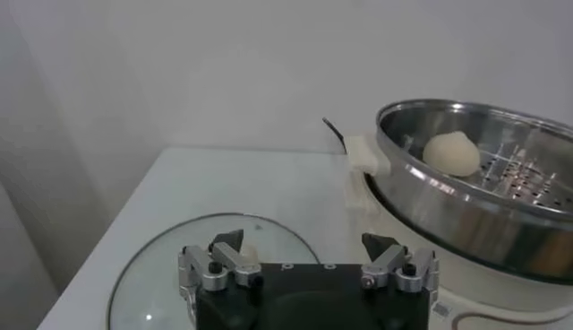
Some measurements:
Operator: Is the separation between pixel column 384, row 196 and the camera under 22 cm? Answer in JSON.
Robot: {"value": false}
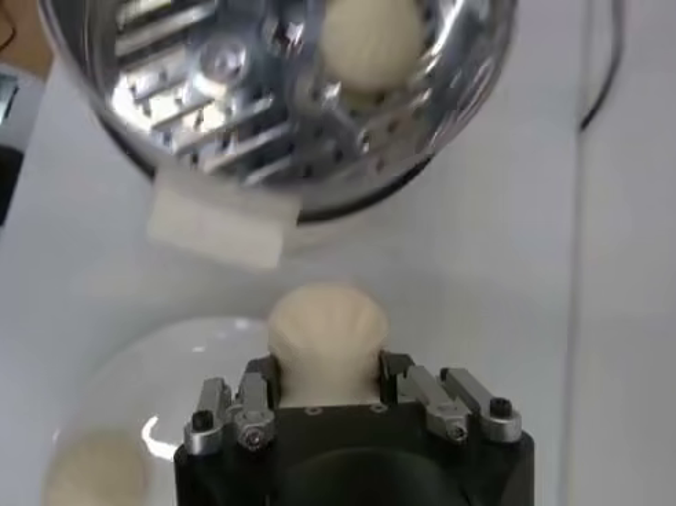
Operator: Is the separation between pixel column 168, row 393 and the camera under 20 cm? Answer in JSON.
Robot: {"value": false}
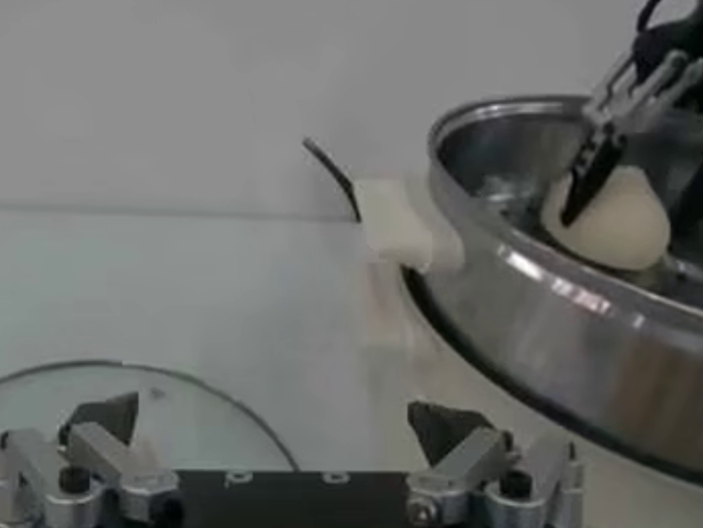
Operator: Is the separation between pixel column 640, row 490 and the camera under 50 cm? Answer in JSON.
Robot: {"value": true}
